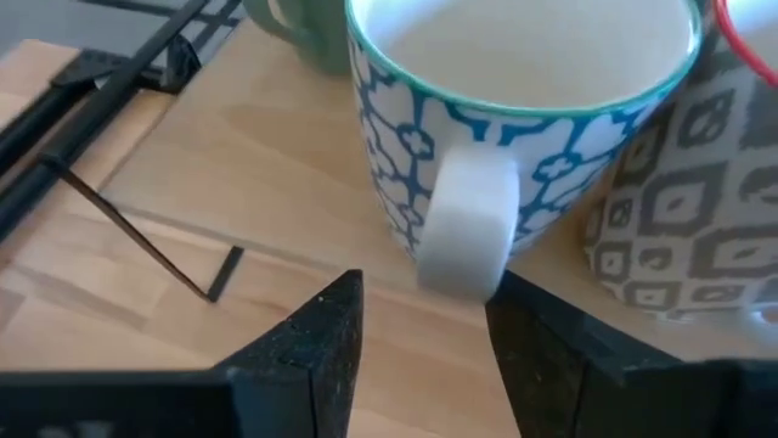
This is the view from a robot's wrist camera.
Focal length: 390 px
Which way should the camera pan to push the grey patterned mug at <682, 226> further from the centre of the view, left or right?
left
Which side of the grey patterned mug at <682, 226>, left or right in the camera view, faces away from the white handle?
right
